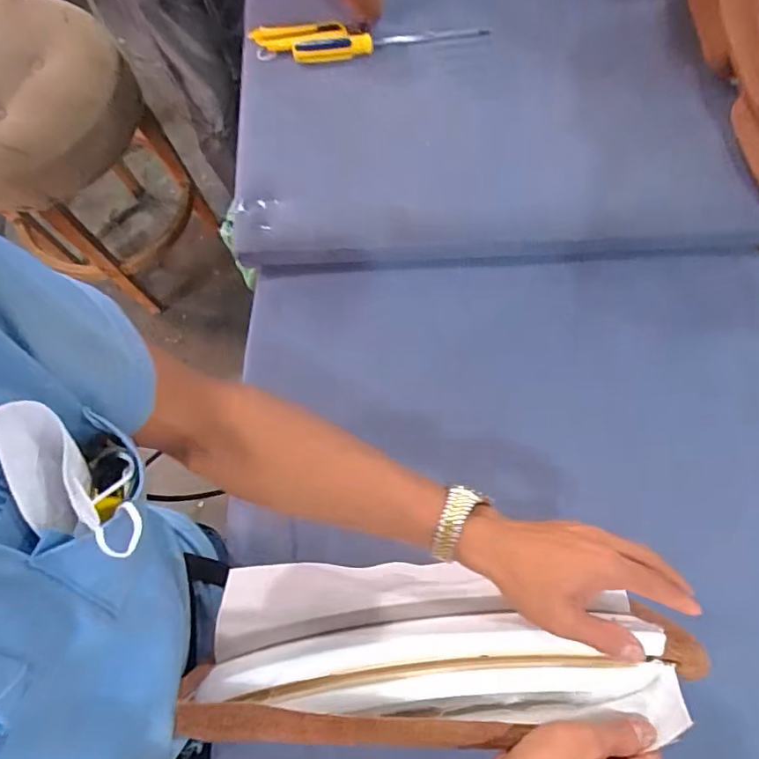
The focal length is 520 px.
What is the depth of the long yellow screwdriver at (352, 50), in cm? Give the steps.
Edges: (292, 46), (485, 38)
True span across the line of sight ~ 28.9 cm
Span in pixels = sqrt((485 - 292)**2 + (46 - 38)**2) = 193 px
Depth = focal length * true span / span in pixels = 520 * 28.9 / 193 = 77.9 cm
